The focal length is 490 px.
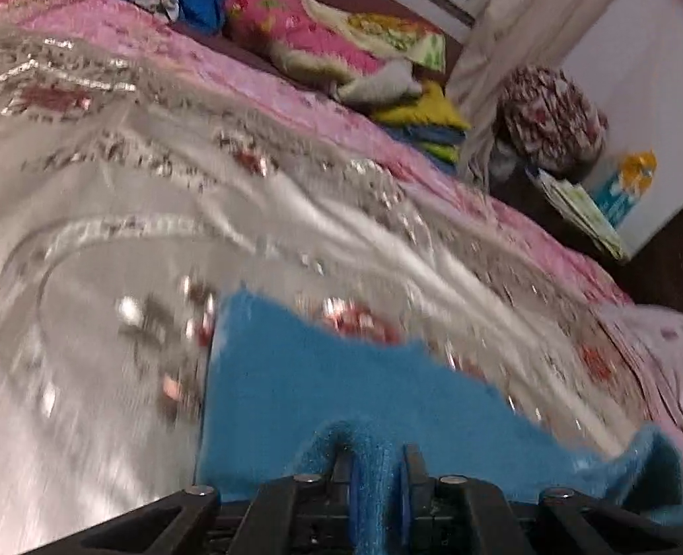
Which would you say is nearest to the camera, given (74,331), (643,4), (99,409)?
(99,409)

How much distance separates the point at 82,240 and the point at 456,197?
863mm

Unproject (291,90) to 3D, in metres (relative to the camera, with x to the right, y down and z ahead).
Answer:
(-0.119, -0.434, 1.078)

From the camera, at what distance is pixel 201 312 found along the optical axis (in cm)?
35.9

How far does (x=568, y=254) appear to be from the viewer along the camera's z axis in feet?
4.326

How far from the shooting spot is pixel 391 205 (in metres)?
0.734

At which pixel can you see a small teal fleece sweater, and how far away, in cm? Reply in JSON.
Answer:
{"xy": [310, 384], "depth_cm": 31.5}

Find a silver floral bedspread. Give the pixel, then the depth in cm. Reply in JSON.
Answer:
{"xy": [13, 252], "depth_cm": 28.3}

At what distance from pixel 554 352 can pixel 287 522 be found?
2.354ft

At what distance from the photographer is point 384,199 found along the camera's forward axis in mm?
741

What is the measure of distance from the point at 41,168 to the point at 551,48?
2193 mm

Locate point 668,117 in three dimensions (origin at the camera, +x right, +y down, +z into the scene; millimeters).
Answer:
(1318, -708, 1629)

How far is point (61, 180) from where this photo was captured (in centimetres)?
36.2

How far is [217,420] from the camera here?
0.259 metres

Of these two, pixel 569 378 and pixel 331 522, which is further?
pixel 569 378

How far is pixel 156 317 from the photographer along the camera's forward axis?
1.069 ft

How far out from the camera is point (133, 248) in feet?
1.196

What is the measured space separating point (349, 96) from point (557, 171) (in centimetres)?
94.5
